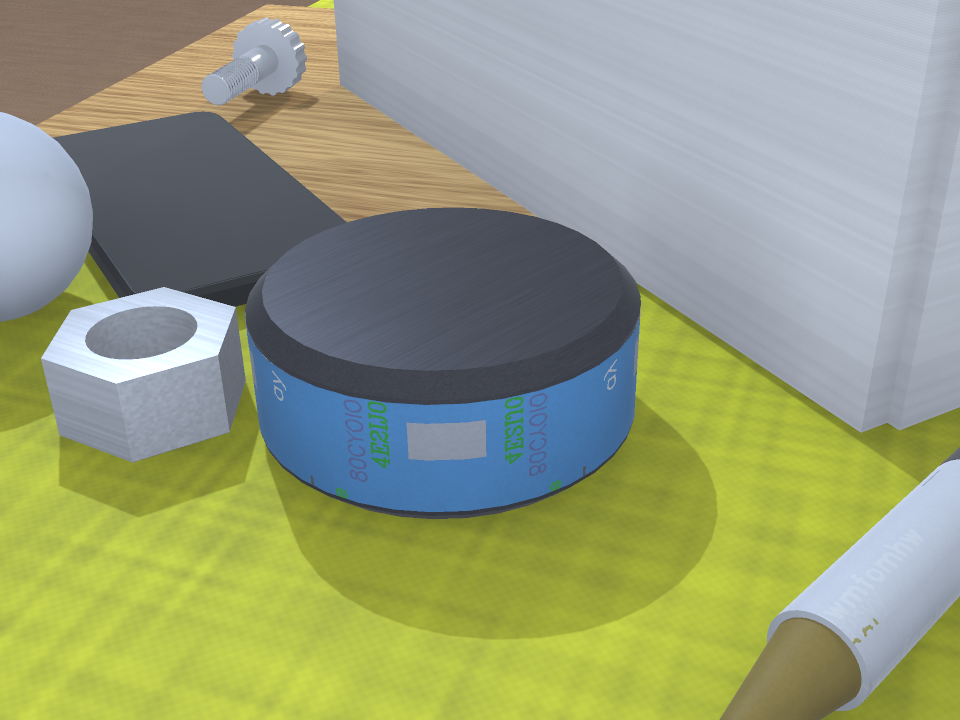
Euclidean the nut at (x=150, y=388)–the bolt at (x=258, y=62) - 23.2 cm
farther from viewpoint the can at (x=444, y=360) vs the bolt at (x=258, y=62) - the bolt
the phone at (x=190, y=206) distance from viewpoint - 35.0 cm
